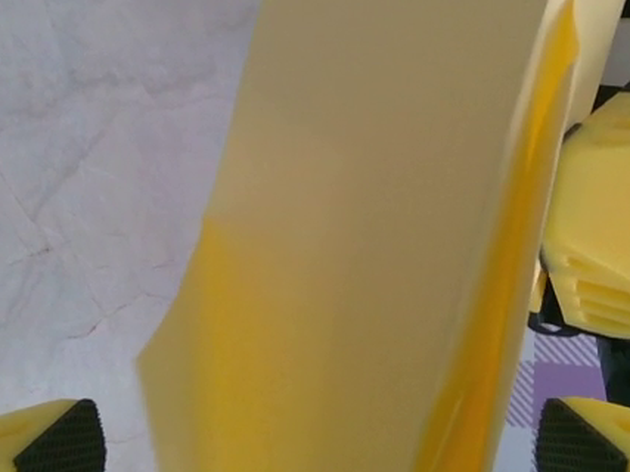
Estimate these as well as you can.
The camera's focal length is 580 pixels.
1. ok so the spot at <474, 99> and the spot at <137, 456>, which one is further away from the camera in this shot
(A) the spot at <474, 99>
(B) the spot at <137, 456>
(B) the spot at <137, 456>
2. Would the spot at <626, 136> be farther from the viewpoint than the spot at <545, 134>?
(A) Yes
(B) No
(A) Yes
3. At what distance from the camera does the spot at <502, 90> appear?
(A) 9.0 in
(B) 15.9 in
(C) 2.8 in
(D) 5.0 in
(C) 2.8 in
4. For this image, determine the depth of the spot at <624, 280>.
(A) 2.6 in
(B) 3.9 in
(B) 3.9 in
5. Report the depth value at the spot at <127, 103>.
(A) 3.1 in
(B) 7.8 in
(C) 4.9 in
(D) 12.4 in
(D) 12.4 in
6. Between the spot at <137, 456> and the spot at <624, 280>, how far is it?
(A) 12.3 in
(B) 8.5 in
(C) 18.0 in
(A) 12.3 in
